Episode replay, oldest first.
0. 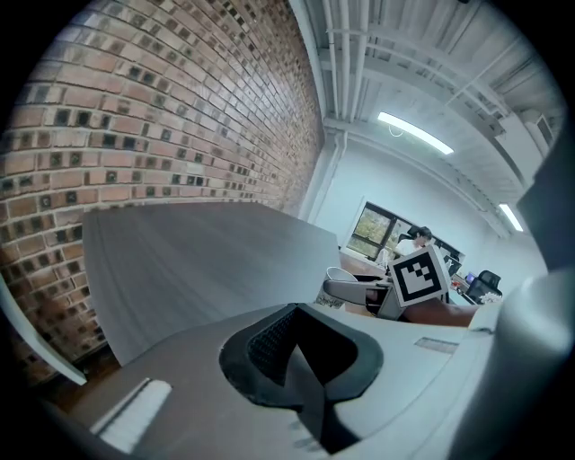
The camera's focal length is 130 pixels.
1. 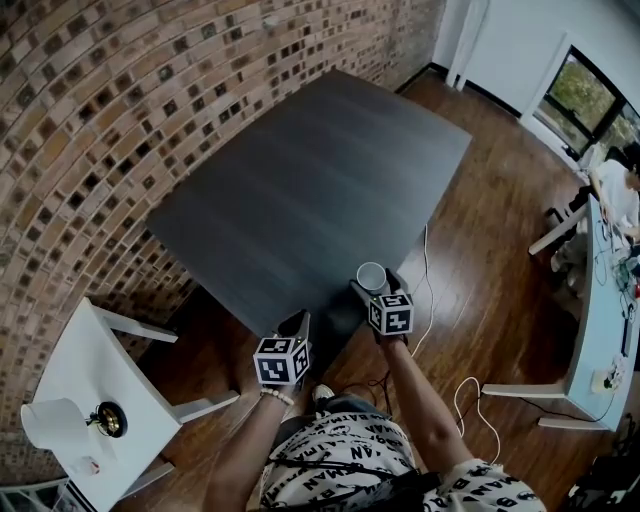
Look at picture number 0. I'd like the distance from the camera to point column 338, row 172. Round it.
2.7 metres
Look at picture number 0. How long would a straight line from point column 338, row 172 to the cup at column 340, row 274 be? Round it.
3.0 metres
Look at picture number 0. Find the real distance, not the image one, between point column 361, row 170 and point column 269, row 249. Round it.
3.0 metres
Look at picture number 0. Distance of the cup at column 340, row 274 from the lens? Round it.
0.3 metres
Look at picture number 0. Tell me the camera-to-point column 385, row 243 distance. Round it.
3.0 metres
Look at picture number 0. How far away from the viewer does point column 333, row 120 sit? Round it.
2.0 metres
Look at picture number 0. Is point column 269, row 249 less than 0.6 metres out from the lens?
yep
